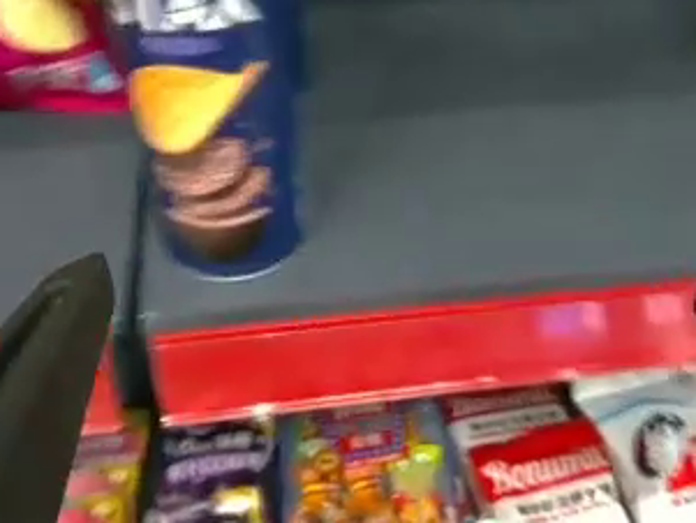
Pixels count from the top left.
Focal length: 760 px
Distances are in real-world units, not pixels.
The distance from the point at [671, 450] to the point at [341, 392] is 0.49 m.
The point at [637, 292] lies at a distance from the point at [530, 1] of about 0.29 m.
The straight-line distance between the point at [581, 461] and the point at [234, 489] is 0.32 m.
The point at [567, 234] is at a depth of 0.34 m.
In this image, the depth of the point at [234, 489] is roughly 0.68 m.
